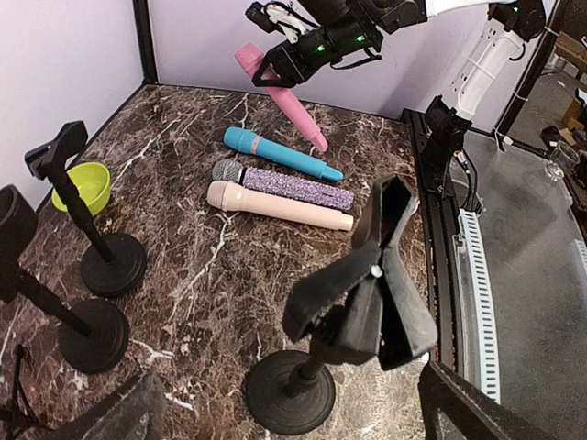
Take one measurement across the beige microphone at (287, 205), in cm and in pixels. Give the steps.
True size ≈ 23.0 cm
Opposite edges: (207, 192), (352, 217)
Size in the image = √((352 - 207)² + (217 - 192)²) = 147 px
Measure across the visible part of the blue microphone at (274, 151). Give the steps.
True size ≈ 23.1 cm
Opposite edges: (224, 135), (341, 173)
Size in the image = √((341 - 224)² + (173 - 135)²) = 123 px
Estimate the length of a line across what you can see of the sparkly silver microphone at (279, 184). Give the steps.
True size ≈ 23.3 cm
Opposite edges: (214, 167), (352, 203)
Size in the image = √((352 - 214)² + (203 - 167)²) = 143 px
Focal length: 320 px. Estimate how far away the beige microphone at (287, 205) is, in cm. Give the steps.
Distance from the camera = focal length × true size / size in the image = 320 × 23.0 / 147 = 50.1 cm
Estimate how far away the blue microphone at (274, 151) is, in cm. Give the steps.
Distance from the camera = focal length × true size / size in the image = 320 × 23.1 / 123 = 60.1 cm
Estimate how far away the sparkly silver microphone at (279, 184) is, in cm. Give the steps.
Distance from the camera = focal length × true size / size in the image = 320 × 23.3 / 143 = 52.1 cm
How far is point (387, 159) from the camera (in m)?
0.626
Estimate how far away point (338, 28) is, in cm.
35.6
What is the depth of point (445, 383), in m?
0.075
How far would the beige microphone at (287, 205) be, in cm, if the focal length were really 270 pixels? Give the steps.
Distance from the camera = focal length × true size / size in the image = 270 × 23.0 / 147 = 42.2 cm
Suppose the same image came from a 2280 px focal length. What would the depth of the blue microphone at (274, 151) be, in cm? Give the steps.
Distance from the camera = focal length × true size / size in the image = 2280 × 23.1 / 123 = 428.2 cm
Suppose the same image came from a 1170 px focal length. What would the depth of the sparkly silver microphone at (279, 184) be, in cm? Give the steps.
Distance from the camera = focal length × true size / size in the image = 1170 × 23.3 / 143 = 190.6 cm
